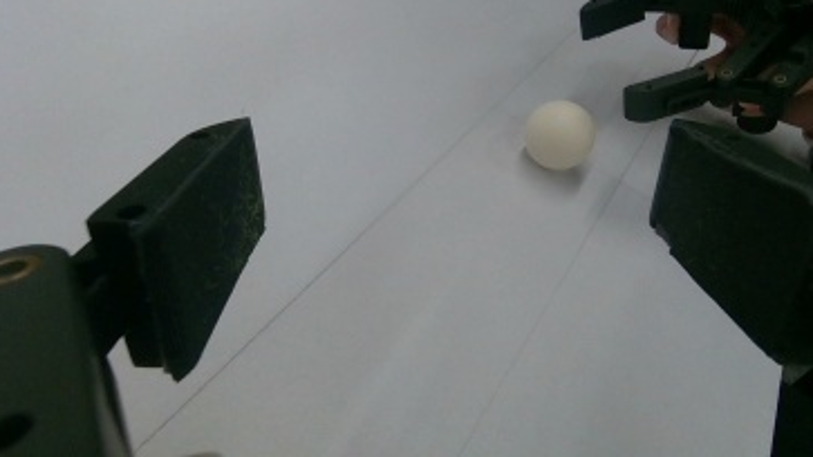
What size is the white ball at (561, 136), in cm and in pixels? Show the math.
True span ≈ 3.8 cm
Edges: (561, 101), (561, 169)
Span in the image = 169 − 101 = 68 px
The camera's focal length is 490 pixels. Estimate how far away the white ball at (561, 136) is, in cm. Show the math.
Depth = focal length × true span ÷ span in the image = 490 × 3.8 ÷ 68 = 27.4 cm
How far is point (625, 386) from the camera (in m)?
0.21
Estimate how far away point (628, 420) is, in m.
0.20
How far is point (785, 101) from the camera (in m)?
0.23
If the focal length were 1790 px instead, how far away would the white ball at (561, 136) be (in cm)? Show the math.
Depth = focal length × true span ÷ span in the image = 1790 × 3.8 ÷ 68 = 100.0 cm
